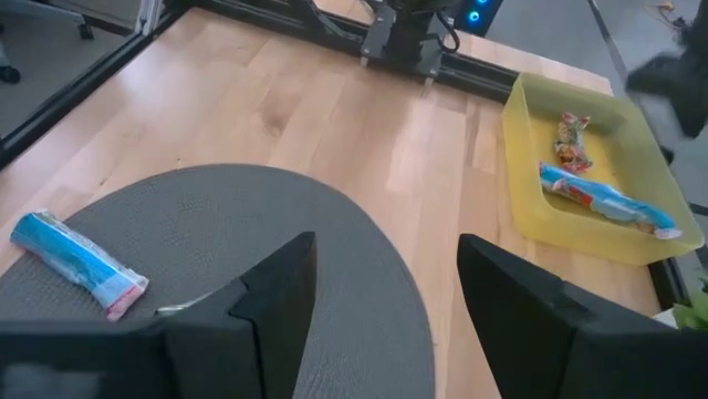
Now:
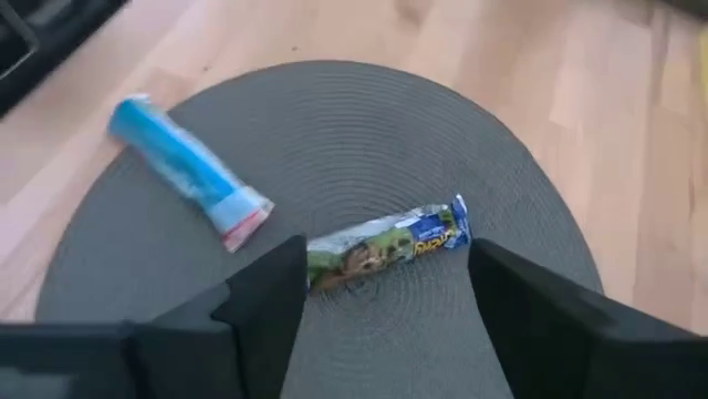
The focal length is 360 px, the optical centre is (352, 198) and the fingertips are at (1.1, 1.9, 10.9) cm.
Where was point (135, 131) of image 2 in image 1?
[33, 237]
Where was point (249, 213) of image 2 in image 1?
[127, 289]
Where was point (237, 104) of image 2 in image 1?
[125, 207]
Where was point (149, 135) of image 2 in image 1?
[45, 239]
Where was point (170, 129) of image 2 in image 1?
[63, 232]
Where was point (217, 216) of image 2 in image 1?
[100, 295]
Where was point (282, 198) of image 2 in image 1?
[157, 275]
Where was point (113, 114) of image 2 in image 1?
[15, 228]
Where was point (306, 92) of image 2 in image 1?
[185, 191]
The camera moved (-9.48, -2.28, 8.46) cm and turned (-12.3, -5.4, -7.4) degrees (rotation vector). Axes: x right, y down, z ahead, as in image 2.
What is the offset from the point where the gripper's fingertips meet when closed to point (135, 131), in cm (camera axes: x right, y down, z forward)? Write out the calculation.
Same point in image 1: (33, 237)
Lens distortion: too large to triangulate
Depth by eye ≈ 23.7 cm
Right of the camera ≈ -14.5 cm
Down from the camera ≈ -4.5 cm
Offset = (right, down, depth) − fingertips = (-14.5, -4.5, 23.7) − (1.1, 1.9, 10.9) = (-15.6, -6.4, 12.8) cm
Is that point where the fingertips would close? no
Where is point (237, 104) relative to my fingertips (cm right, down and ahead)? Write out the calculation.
Same point in image 1: (125, 207)
Lens distortion: small
Corrected for the turn = (125, 207) rotated by (12.3, 5.4, 7.4) degrees = (170, 104)
Parallax in x = 170 − 237 = -67 px
Pixels from centre = 170 − 352 = -182 px
Depth = (focal length × move right − pixels from centre × move ahead) / parallax = (360 × (-9.48) − (-182) × 8.46) / (-67) = (-3412.8 − (-1539.72)) / (-67) = -1873.08 / (-67) = 28.0 cm
Right of the camera = (x − centre x) × depth / focal length = (237 − 352) × 28.0 / 360 = -8.9 cm
Down from the camera = (y − centre y) × depth / focal length = (104 − 198) × 28.0 / 360 = -7.3 cm
Offset = (right, down, depth) − fingertips = (-8.9, -7.3, 28.0) − (1.1, 1.9, 10.9) = (-10.0, -9.2, 17.1) cm
Is that point where the fingertips would close? no
